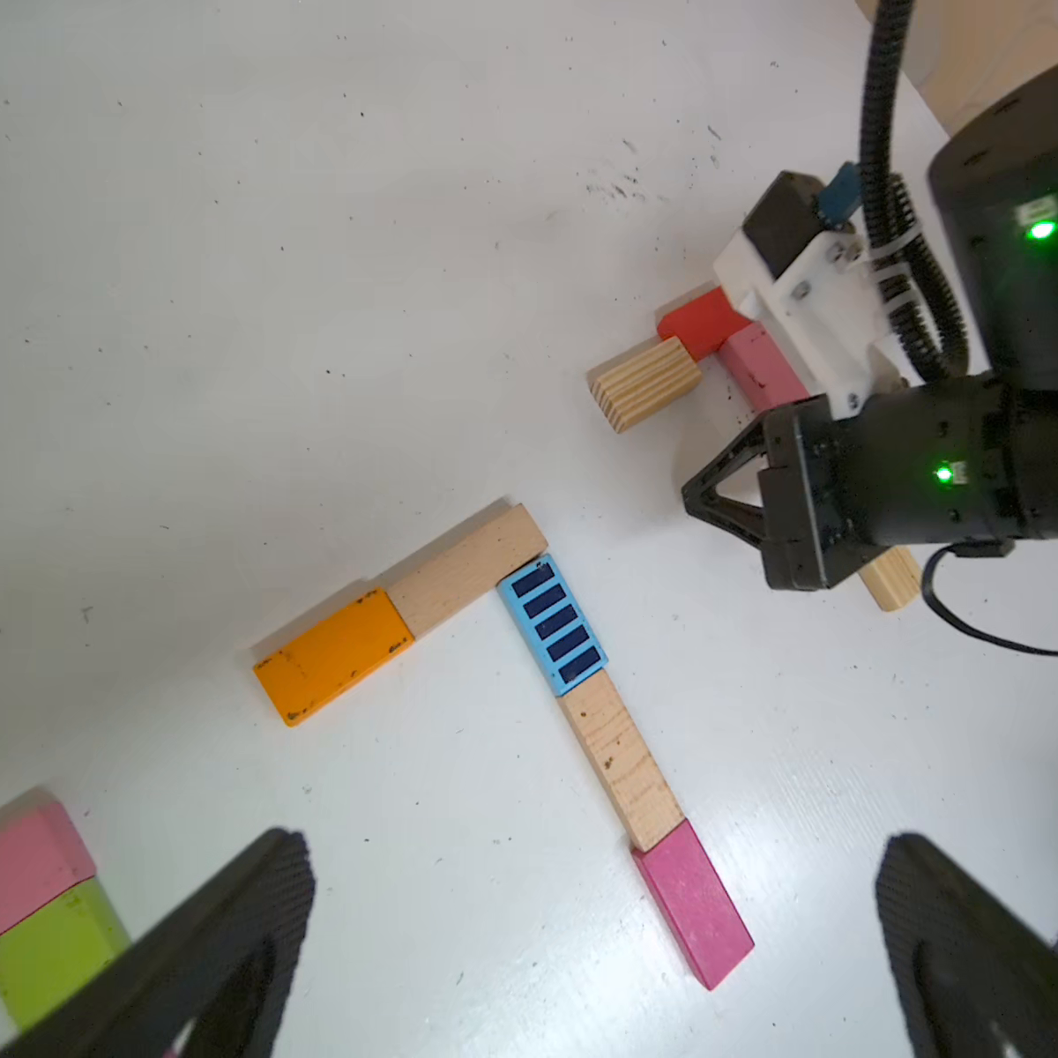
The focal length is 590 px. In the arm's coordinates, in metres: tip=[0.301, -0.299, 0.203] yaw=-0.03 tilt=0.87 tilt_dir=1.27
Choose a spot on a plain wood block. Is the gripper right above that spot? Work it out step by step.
Plain wood block: at (597, 714)
Going straight down, the gripper lands at: (475, 797)
Gap right in the image: about 0.052 m
Gap up in the image: about 0.033 m
Image right, in the arm's axes = (cos(yaw), sin(yaw)) = (cos(-0.03), sin(-0.03)) = (1.000, -0.030)
Image up, in the arm's axes = (-sin(yaw), cos(yaw)) = (0.030, 1.000)
Move = gap right * image right + gap up * image up = 0.052 * (1.000, -0.030) + 0.033 * (0.030, 1.000) = (0.053, 0.031) m
Goal = tip + move = (0.301, -0.299) + (0.053, 0.031) = (0.354, -0.268) m
Distance to move = sqrt(0.053^2 + 0.031^2) = 0.061 m
Lined up (within 0.02 m)? 0.061 >= 0.02, so no
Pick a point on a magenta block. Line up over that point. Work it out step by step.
Magenta block: at (715, 938)
Going straight down, the gripper lands at: (475, 797)
Gap right in the image: about 0.108 m
Gap up in the image: about -0.056 m
Image right, in the arm's axes = (cos(yaw), sin(yaw)) = (cos(-0.03), sin(-0.03)) = (1.000, -0.030)
Image up, in the arm's axes = (-sin(yaw), cos(yaw)) = (0.030, 1.000)
Move = gap right * image right + gap up * image up = 0.108 * (1.000, -0.030) + (-0.056) * (0.030, 1.000) = (0.106, -0.059) m
Goal = tip + move = (0.301, -0.299) + (0.106, -0.059) = (0.407, -0.358) m
Distance to move = sqrt(0.106^2 + (-0.059)^2) = 0.121 m
Lined up before moving (within 0.02 m)? 0.121 >= 0.02, so no
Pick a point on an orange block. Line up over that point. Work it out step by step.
Orange block: at (345, 648)
Going straight down, the gripper lands at: (475, 797)
Gap right in the image: about -0.059 m
Gap up in the image: about 0.056 m
Image right, in the arm's axes = (cos(yaw), sin(yaw)) = (cos(-0.03), sin(-0.03)) = (1.000, -0.030)
Image up, in the arm's axes = (-sin(yaw), cos(yaw)) = (0.030, 1.000)
Move = gap right * image right + gap up * image up = -0.059 * (1.000, -0.030) + 0.056 * (0.030, 1.000) = (-0.057, 0.058) m
Goal = tip + move = (0.301, -0.299) + (-0.057, 0.058) = (0.244, -0.241) m
Distance to move = sqrt((-0.057)^2 + 0.058^2) = 0.081 m
Lined up before moving (within 0.02 m)? 0.081 >= 0.02, so no
